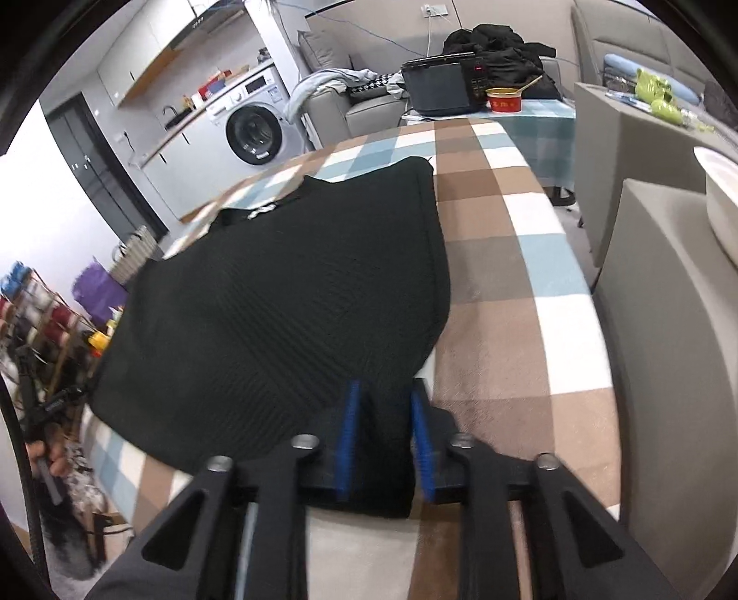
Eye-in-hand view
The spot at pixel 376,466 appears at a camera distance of 0.133 m.
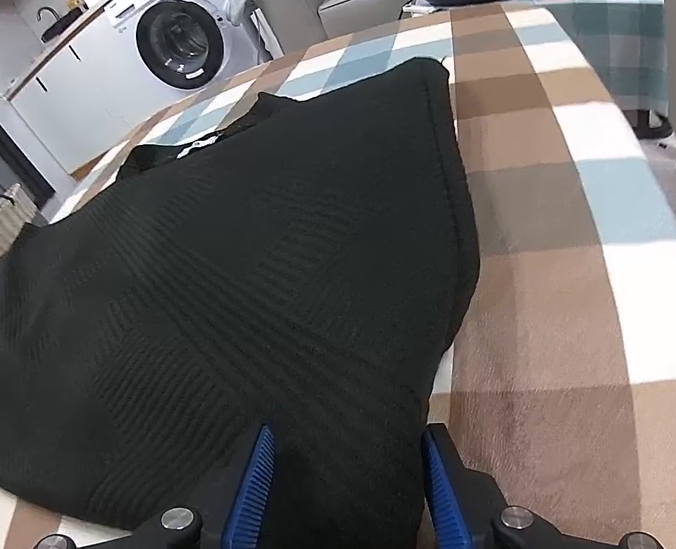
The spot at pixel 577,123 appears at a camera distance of 0.237 m.
